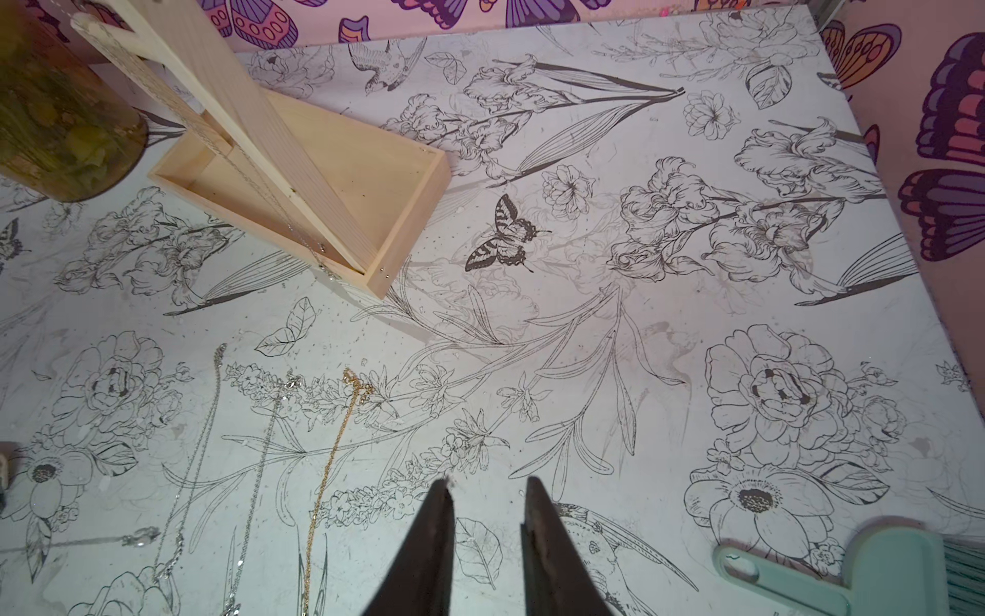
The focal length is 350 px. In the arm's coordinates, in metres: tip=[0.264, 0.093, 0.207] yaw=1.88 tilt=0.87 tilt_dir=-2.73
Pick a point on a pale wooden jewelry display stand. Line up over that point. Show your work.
Pale wooden jewelry display stand: pixel (374, 191)
Going straight down, the gripper lands at: (516, 473)
Gap right in the image ≈ -0.150 m
Gap up in the image ≈ 0.266 m
Image right, in the arm's axes = (cos(yaw), sin(yaw)) = (cos(1.88), sin(1.88)) = (-0.304, 0.953)
Image up, in the arm's axes = (-sin(yaw), cos(yaw)) = (-0.953, -0.304)
Move = gap right × image right + gap up × image up = -0.150 × (-0.304, 0.953) + 0.266 × (-0.953, -0.304) = (-0.208, -0.224) m
Target = tip + move = (0.264, 0.093) + (-0.208, -0.224) = (0.056, -0.131) m
Length of the move = √((-0.208)² + (-0.224)²) = 0.306 m
Lined up already (within 0.02 m)? 0.306 ≥ 0.02, so no
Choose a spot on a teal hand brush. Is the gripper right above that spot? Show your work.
Teal hand brush: pixel (890, 570)
Going straight down, the gripper lands at: (516, 473)
Gap right in the image ≈ 0.244 m
Gap up in the image ≈ -0.051 m
Image right, in the arm's axes = (cos(yaw), sin(yaw)) = (cos(1.88), sin(1.88)) = (-0.304, 0.953)
Image up, in the arm's axes = (-sin(yaw), cos(yaw)) = (-0.953, -0.304)
Move = gap right × image right + gap up × image up = 0.244 × (-0.304, 0.953) + (-0.051) × (-0.953, -0.304) = (-0.026, 0.248) m
Target = tip + move = (0.264, 0.093) + (-0.026, 0.248) = (0.238, 0.341) m
Length of the move = √((-0.026)² + 0.248²) = 0.249 m
Lined up (within 0.02 m)? 0.249 ≥ 0.02, so no
